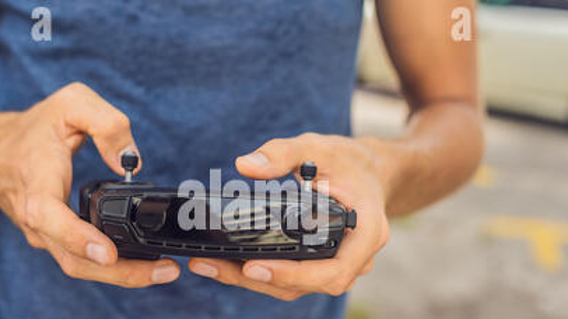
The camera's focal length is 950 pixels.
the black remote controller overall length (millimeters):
160
